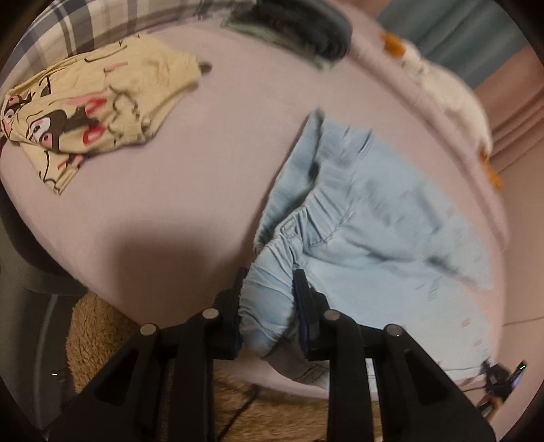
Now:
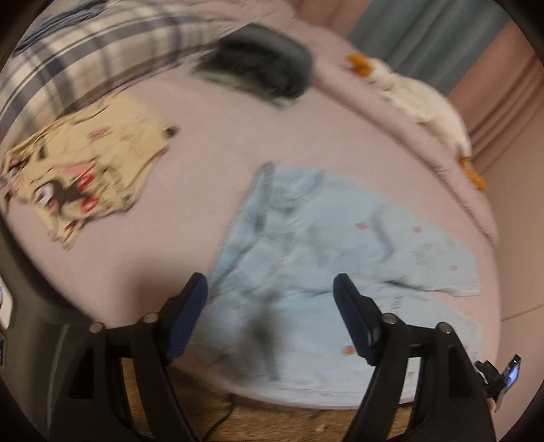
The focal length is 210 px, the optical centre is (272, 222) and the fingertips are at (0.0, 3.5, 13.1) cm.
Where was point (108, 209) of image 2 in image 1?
[119, 141]
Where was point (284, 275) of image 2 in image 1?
[351, 230]
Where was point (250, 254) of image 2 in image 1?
[310, 199]
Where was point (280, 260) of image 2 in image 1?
[346, 211]
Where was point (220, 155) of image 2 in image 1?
[260, 98]
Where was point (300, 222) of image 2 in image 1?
[355, 177]
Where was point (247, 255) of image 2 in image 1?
[307, 201]
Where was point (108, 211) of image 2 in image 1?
[118, 144]
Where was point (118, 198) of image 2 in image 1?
[134, 129]
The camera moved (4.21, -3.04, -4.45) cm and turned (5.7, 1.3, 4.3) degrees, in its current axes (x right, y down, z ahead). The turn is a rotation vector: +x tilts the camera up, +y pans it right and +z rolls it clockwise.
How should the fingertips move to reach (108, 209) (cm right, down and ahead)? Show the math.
In image 1: (119, 141)
Lens distortion: too large to triangulate
Depth by eye ≈ 16.8 cm
Right of the camera ≈ -16.9 cm
Down from the camera ≈ -1.4 cm
From the fingertips = (right, down, depth) - fingertips = (-16.9, -1.4, 16.8) - (0.0, 3.5, 13.1) = (-16.9, -4.9, 3.7) cm
Between the fingers? no
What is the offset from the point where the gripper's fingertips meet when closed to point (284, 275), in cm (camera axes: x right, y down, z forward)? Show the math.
In image 1: (351, 230)
Lens distortion: small
With the camera's turn undone = (351, 230) rotated by (-5.7, -1.3, -4.3) degrees = (347, 245)
Disparity in x = 347 - 284 = 63 px
Pixels from centre = 347 - 272 = 75 px
Depth = (focal length · move right - pixels from centre · move ahead) / disparity = (210 · 4.21 - 75 · (-4.45)) / 63 = (884.1 - (-333.75)) / 63 = 1217.85 / 63 = 19.3 cm
Right of the camera ≈ 1.2 cm
Down from the camera ≈ 5.1 cm
From the fingertips = (right, down, depth) - fingertips = (1.2, 5.1, 19.3) - (0.0, 3.5, 13.1) = (1.2, 1.6, 6.2) cm
Between the fingers? no
